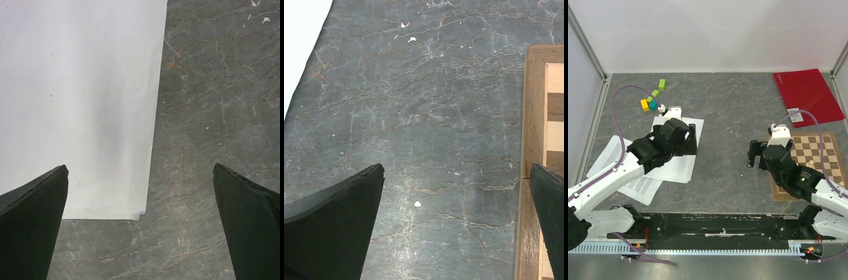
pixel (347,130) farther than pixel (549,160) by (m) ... 0.094
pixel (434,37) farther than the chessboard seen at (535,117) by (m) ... 0.074
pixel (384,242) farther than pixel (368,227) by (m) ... 0.155
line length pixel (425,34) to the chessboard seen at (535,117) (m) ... 0.173
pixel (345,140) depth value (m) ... 0.321
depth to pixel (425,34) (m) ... 0.320
